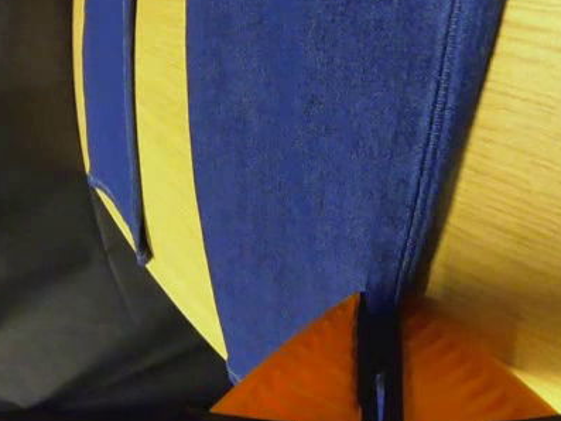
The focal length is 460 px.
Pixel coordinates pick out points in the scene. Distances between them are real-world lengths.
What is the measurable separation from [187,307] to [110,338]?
1.573 ft

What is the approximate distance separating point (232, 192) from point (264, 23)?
0.09 metres

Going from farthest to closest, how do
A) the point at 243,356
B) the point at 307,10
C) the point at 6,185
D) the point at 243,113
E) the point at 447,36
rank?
the point at 6,185
the point at 243,356
the point at 243,113
the point at 307,10
the point at 447,36

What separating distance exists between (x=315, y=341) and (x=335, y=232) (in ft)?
0.15

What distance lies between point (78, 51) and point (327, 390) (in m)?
0.60

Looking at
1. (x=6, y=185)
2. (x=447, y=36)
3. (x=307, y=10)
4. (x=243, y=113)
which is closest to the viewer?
(x=447, y=36)

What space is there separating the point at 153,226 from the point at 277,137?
0.25 metres

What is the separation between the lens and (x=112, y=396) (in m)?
0.71

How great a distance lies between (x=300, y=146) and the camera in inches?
5.93

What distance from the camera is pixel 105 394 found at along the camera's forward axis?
713 millimetres

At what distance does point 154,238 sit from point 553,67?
0.37 metres

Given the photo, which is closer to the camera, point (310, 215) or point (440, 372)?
point (440, 372)

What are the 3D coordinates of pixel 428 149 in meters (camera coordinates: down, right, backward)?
(-0.017, 0.036, -0.105)

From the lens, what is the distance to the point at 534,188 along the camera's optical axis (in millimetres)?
87

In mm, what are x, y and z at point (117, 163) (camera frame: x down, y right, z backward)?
(-43, -154, -406)

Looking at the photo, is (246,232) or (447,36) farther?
(246,232)

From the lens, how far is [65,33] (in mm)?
546

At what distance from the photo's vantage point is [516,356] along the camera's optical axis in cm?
11.0

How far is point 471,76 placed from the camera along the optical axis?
0.288 ft

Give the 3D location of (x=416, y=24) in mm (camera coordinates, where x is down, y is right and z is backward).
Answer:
(-49, 31, -94)

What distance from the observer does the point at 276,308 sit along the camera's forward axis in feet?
0.69

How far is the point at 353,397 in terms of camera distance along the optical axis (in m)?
0.09

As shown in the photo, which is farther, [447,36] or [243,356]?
[243,356]
